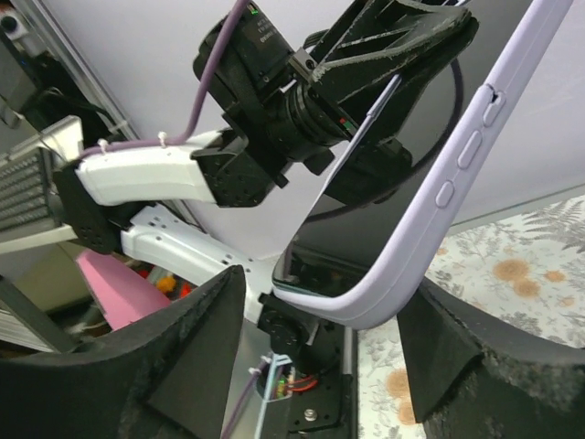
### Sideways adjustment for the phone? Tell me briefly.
1.6 cm to the right.

